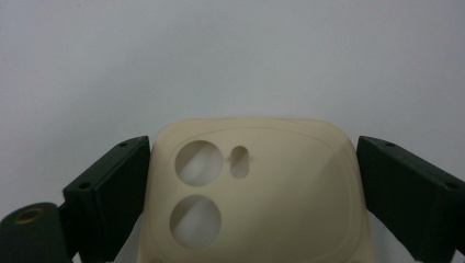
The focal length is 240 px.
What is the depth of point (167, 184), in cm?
8.4
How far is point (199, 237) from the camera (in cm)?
8.3
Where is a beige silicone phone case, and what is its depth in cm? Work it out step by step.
Position in the image: (253, 196)
Endpoints: (147, 191), (362, 191)
Size in the image = 362 - 147 = 215 px
Physical size ~ 7.5 cm
Distance = focal length * physical size / size in the image = 240 * 7.5 / 215 = 8.4 cm
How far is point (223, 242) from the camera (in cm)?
7.8
